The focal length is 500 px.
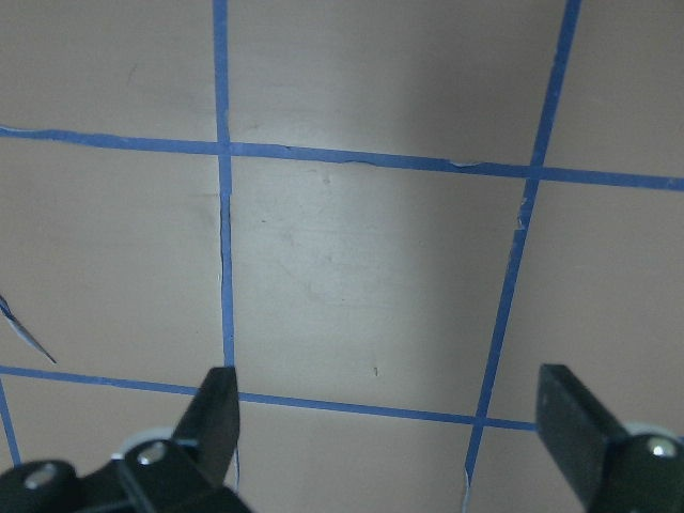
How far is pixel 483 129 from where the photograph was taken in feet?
1.215

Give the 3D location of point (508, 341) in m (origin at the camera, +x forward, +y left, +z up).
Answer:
(0.435, -0.137, -0.076)

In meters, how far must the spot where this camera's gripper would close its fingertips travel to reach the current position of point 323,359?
0.306

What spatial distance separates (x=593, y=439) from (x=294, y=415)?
40.7 centimetres

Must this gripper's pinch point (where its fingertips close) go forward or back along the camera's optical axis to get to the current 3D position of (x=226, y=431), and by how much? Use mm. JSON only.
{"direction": "back", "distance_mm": 30}

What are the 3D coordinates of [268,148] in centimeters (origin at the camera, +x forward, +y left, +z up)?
(38.9, 6.4, 8.3)

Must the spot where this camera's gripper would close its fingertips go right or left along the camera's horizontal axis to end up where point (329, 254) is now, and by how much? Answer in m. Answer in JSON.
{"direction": "left", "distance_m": 0.029}

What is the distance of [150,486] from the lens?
0.088 m

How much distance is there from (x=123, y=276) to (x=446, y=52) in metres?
0.327

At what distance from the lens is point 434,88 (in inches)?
14.27

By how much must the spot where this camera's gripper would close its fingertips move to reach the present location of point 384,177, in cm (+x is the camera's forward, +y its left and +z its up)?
(23.1, -1.5, 9.9)

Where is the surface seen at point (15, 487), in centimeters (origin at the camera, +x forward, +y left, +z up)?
(8.8, 6.0, -4.2)

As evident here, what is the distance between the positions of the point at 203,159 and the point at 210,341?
0.169 metres

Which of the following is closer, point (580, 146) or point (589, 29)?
point (589, 29)

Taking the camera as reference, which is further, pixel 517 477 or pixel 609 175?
pixel 517 477

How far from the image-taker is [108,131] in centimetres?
39.5

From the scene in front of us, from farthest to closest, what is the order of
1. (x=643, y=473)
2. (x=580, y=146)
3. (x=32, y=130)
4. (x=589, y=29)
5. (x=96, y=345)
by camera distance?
1. (x=96, y=345)
2. (x=32, y=130)
3. (x=580, y=146)
4. (x=589, y=29)
5. (x=643, y=473)

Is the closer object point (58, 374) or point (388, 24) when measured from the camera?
point (388, 24)

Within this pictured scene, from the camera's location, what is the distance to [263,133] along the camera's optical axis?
0.385 metres

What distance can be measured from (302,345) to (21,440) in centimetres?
33.8

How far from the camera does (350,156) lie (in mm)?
386

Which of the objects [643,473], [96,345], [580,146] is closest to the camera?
[643,473]

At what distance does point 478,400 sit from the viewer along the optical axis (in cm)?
46.1

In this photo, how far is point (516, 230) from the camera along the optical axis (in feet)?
1.303

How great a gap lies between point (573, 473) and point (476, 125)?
0.293 meters

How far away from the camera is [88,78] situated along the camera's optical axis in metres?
0.380

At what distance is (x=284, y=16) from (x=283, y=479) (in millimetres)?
436
